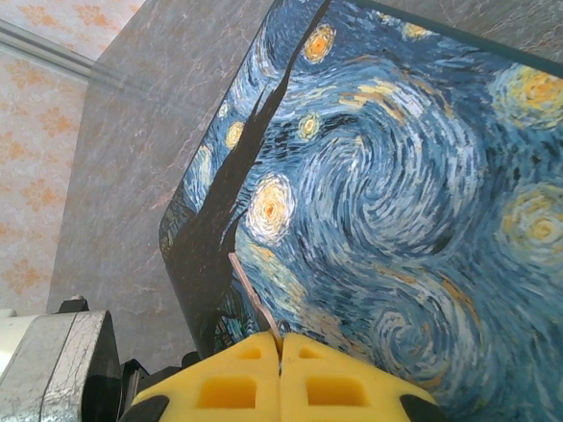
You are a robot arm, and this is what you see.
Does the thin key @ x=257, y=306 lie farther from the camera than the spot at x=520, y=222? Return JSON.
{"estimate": true}
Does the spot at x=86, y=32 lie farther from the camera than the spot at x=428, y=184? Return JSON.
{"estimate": true}
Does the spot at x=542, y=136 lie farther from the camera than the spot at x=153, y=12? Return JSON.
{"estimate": false}
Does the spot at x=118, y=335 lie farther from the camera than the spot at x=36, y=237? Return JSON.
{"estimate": false}
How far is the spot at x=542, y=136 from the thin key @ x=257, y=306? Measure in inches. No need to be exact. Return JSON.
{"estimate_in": 3}
